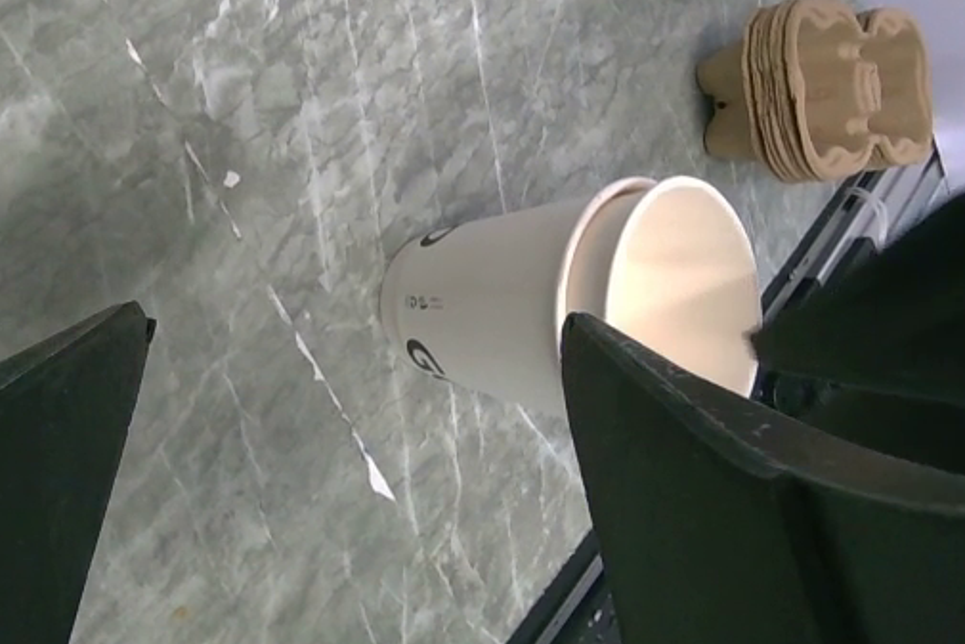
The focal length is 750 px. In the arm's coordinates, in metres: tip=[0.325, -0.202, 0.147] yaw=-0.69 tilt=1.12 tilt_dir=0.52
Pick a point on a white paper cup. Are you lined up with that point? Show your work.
White paper cup: pixel (646, 257)
Where the gripper would land if lowered vertically: (137, 324)
Gap right in the image ~ 0.140 m
Gap up in the image ~ 0.025 m
Image right, in the arm's axes = (cos(yaw), sin(yaw)) = (cos(-0.69), sin(-0.69)) = (0.771, -0.637)
Image up, in the arm's axes = (-sin(yaw), cos(yaw)) = (0.637, 0.771)
Move = gap right * image right + gap up * image up = 0.140 * (0.771, -0.637) + 0.025 * (0.637, 0.771) = (0.124, -0.070) m
Target = tip + move = (0.325, -0.202) + (0.124, -0.070) = (0.449, -0.272) m
Length of the move = sqrt(0.124**2 + (-0.070)**2) = 0.142 m
Lined up (within 0.02 m)? 0.142 >= 0.02, so no
